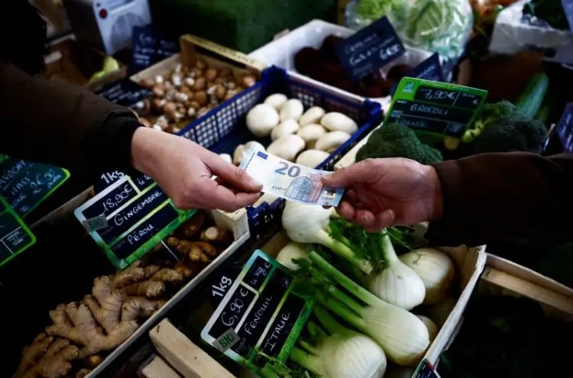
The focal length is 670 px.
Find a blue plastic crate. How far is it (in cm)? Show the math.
Pixel: (237, 131)
Edge pixels: (179, 134), (379, 104)
Size in the image = sqrt((379 - 179)^2 + (134 - 104)^2) = 202 px
Physical size ≈ 37.7 cm
Distance from the camera = focal length * physical size / size in the image = 670 * 37.7 / 202 = 125.0 cm
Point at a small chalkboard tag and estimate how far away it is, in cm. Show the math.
Pixel: (259, 314)
Edge pixels: (236, 361), (280, 265)
Size in the image = sqrt((280 - 236)^2 + (361 - 265)^2) = 106 px
Physical size ≈ 13.8 cm
Distance from the camera = focal length * physical size / size in the image = 670 * 13.8 / 106 = 87.2 cm
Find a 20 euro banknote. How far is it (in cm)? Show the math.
Pixel: (289, 179)
Edge pixels: (243, 159), (340, 199)
Size in the image = sqrt((340 - 243)^2 + (199 - 159)^2) = 105 px
Physical size ≈ 13.0 cm
Distance from the camera = focal length * physical size / size in the image = 670 * 13.0 / 105 = 83.0 cm
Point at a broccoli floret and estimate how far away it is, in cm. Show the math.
Pixel: (397, 145)
Edge pixels: (366, 142), (441, 153)
Size in the image = sqrt((441 - 366)^2 + (153 - 142)^2) = 76 px
Physical size ≈ 10.9 cm
Distance from the camera = focal length * physical size / size in the image = 670 * 10.9 / 76 = 96.1 cm
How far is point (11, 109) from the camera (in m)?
0.787
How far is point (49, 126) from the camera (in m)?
0.786
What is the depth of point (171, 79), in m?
1.373
